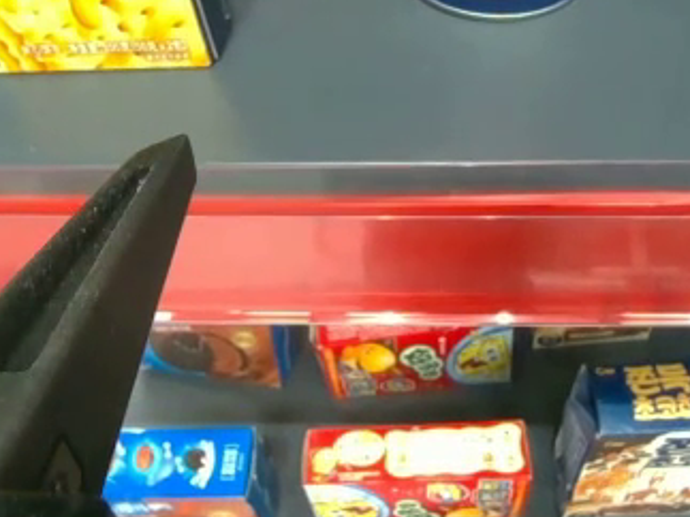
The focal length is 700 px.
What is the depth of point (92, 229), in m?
0.100
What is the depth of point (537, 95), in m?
0.206
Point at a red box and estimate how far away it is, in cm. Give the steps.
Position in the image: (379, 359)
Opposite edges: (321, 361), (509, 361)
Span in the image = 509 − 321 = 188 px
Physical span ≈ 14.3 cm
Depth = focal length × physical span ÷ span in the image = 700 × 14.3 ÷ 188 = 53.2 cm
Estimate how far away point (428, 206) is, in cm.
18.5
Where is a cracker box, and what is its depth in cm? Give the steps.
Position in the image: (436, 473)
Opposite edges: (304, 479), (530, 470)
Span in the image = √((530 − 304)² + (479 − 470)²) = 226 px
Physical span ≈ 14.3 cm
Depth = focal length × physical span ÷ span in the image = 700 × 14.3 ÷ 226 = 44.3 cm
